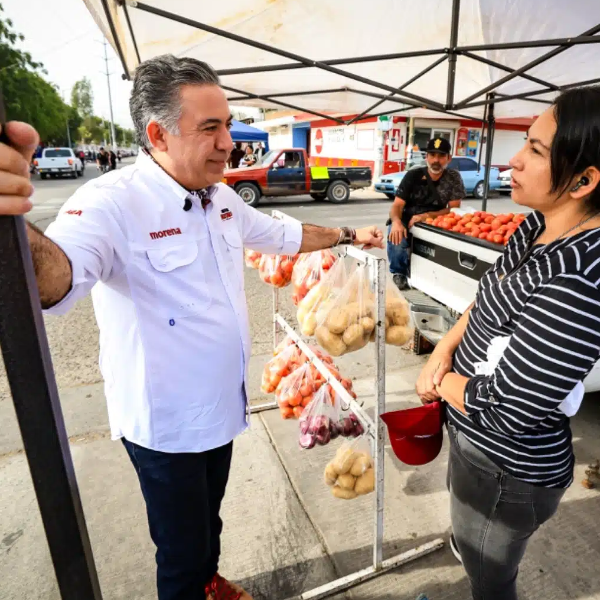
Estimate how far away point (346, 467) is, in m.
2.373
